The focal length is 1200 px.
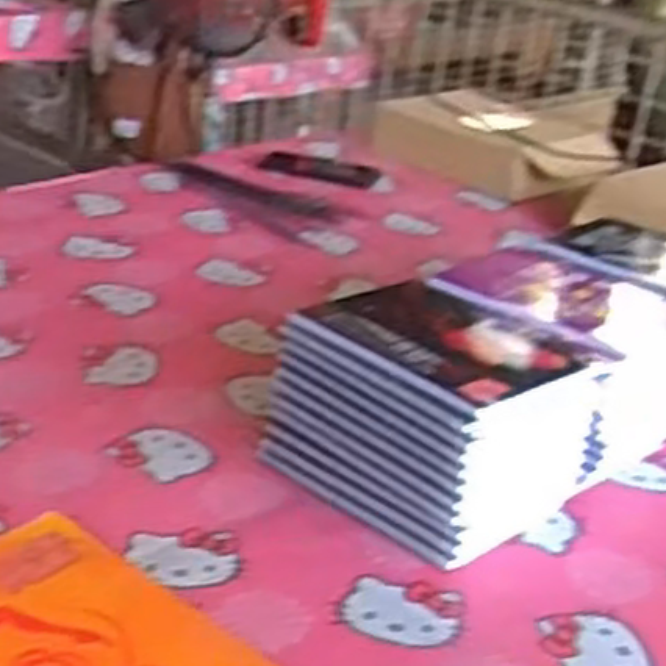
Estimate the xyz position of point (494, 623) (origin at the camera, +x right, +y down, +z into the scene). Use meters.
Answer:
(0.112, 0.200, 0.822)

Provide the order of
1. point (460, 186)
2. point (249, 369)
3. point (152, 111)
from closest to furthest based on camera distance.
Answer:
1. point (249, 369)
2. point (460, 186)
3. point (152, 111)

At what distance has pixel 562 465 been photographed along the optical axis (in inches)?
37.43

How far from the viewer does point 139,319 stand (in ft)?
4.03

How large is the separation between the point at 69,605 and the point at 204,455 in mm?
551

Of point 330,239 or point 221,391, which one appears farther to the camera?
point 330,239

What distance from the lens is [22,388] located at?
1.06 meters

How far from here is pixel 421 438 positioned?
88.2 cm

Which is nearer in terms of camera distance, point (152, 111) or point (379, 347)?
point (379, 347)

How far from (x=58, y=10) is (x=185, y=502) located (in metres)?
2.16

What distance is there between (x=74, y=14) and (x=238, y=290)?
1705mm

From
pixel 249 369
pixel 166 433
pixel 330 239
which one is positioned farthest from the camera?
pixel 330 239

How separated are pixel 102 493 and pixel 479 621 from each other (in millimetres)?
302

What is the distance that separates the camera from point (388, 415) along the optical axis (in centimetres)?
90.4

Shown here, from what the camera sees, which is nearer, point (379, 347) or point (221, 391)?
point (379, 347)

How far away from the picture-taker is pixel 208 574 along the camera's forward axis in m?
0.84

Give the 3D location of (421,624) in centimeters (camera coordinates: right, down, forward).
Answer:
(6.0, 19.9, 81.1)

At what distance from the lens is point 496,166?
5.597 ft

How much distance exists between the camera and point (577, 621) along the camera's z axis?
0.84 meters

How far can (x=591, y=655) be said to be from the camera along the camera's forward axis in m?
0.80

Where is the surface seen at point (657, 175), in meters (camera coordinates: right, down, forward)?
(0.419, -0.202, 1.585)

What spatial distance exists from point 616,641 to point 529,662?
0.07 meters

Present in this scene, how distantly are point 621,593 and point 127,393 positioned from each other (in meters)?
0.47
